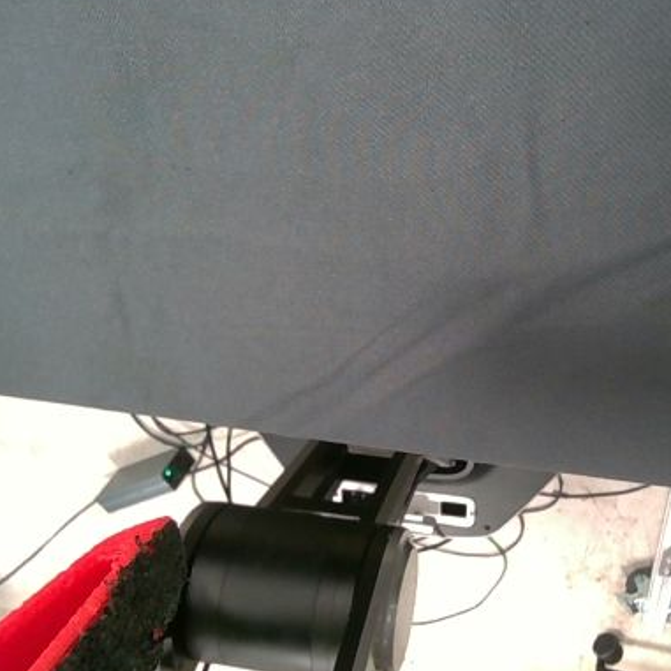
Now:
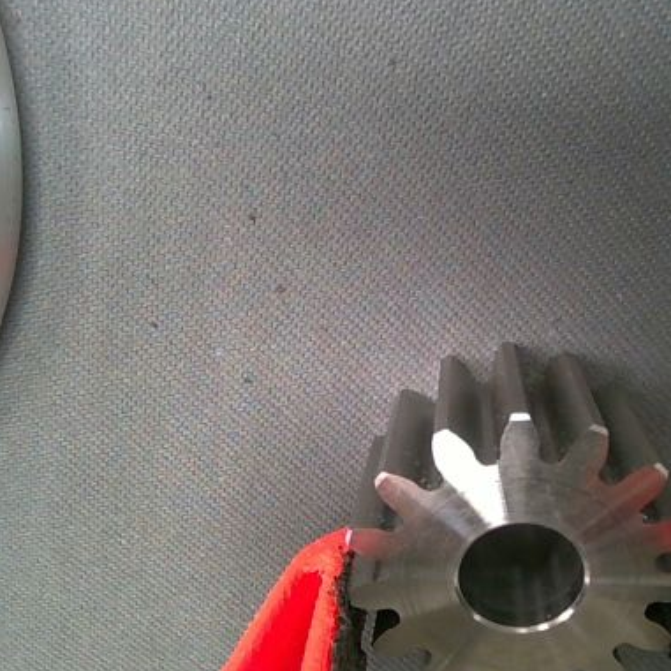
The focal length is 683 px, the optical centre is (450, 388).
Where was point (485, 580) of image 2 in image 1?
out of view
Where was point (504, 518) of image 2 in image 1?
out of view
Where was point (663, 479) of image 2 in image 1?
moved
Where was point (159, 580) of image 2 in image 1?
out of view
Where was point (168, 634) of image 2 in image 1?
out of view
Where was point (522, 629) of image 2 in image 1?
out of view
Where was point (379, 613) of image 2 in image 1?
on the gripper
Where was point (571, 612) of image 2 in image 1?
out of view
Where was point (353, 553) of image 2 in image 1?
on the gripper
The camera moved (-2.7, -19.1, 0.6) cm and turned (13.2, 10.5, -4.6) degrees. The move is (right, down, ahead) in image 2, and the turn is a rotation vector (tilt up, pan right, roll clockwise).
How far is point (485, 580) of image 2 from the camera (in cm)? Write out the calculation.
Match in image 1: out of view, so can't triangulate
Depth: about 8.3 cm
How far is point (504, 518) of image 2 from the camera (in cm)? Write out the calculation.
Match in image 1: out of view, so can't triangulate
Depth: about 7.6 cm
